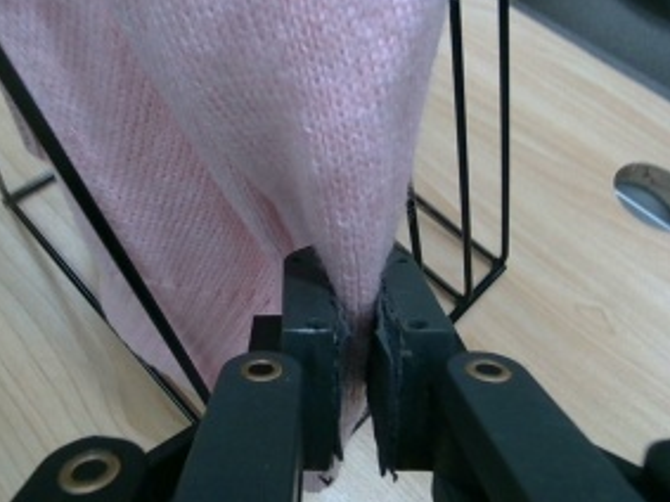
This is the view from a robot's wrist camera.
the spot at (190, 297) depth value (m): 0.139
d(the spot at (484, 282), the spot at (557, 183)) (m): 0.089
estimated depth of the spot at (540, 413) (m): 0.063
